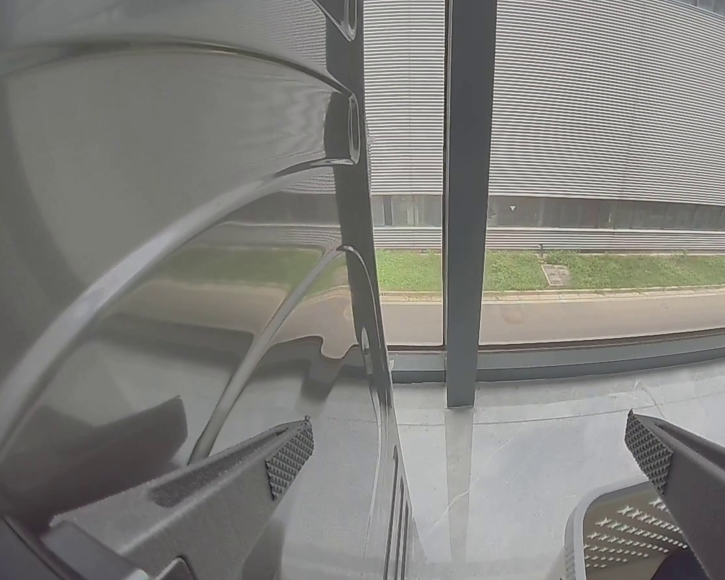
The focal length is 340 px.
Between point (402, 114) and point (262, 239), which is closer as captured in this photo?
point (262, 239)

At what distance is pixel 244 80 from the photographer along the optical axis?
10.0cm

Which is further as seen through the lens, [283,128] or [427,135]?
[427,135]

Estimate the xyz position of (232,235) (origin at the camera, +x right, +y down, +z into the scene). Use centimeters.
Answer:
(-4.2, -1.6, 10.7)

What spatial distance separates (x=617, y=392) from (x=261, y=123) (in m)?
0.936

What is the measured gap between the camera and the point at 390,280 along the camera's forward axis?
0.788 m

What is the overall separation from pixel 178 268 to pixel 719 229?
1.054m

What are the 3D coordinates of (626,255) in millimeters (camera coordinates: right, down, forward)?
(623, -73, 643)

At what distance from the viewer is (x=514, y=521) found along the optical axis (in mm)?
513

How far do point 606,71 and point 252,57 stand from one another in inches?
27.58

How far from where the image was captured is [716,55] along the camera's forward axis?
0.344 meters

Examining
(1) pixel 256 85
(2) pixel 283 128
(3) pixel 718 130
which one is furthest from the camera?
(3) pixel 718 130

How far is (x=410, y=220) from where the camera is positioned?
0.690 meters

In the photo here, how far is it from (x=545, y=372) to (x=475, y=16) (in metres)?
0.795

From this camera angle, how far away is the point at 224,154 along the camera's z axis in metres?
0.098

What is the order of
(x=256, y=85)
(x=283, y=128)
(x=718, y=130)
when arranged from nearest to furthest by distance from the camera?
(x=256, y=85), (x=283, y=128), (x=718, y=130)

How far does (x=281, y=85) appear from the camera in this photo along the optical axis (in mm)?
123

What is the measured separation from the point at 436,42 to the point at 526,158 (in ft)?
0.950

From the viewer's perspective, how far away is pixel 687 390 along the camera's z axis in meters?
0.608

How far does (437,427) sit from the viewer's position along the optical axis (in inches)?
28.92

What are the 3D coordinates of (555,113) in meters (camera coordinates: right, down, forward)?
(0.361, -0.348, 0.528)

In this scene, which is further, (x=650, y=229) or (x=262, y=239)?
(x=650, y=229)

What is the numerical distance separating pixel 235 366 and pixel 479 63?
1.623 feet
